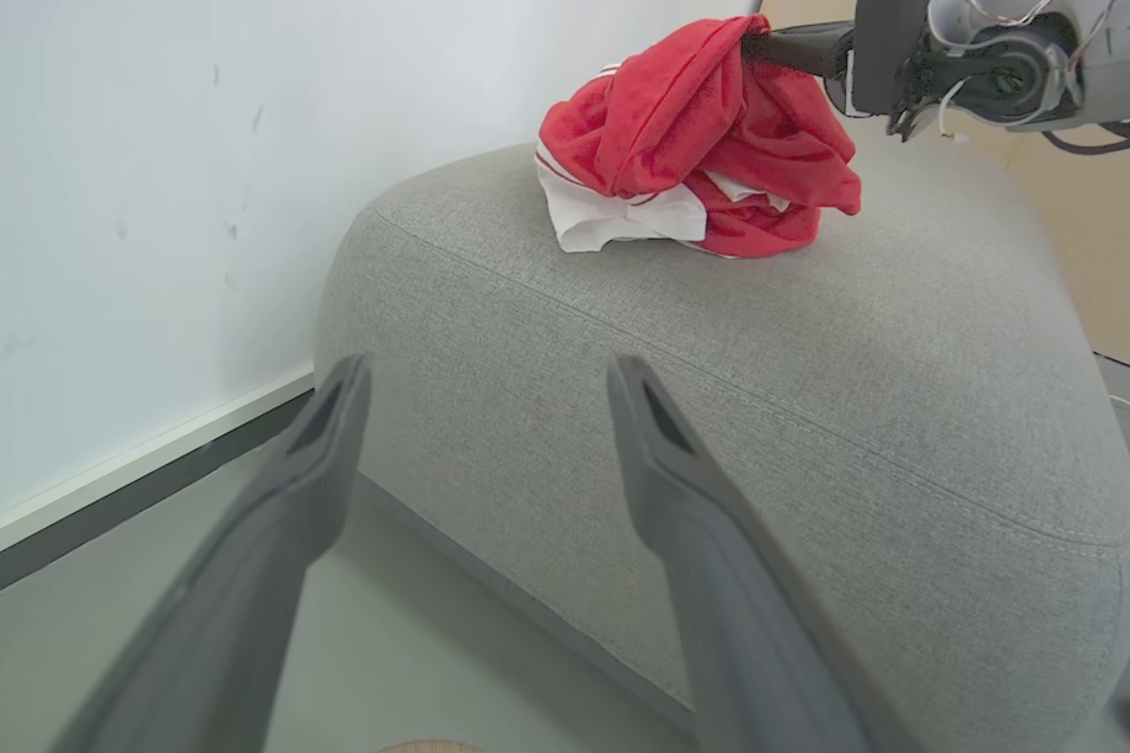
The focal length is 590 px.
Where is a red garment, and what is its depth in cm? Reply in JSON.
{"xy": [694, 115], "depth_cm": 33.2}
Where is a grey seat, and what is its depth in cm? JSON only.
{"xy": [873, 363], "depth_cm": 32.7}
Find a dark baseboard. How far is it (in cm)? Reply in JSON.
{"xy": [153, 486], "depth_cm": 55.5}
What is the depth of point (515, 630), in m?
0.525
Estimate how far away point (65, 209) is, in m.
0.405
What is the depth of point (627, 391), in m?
0.105
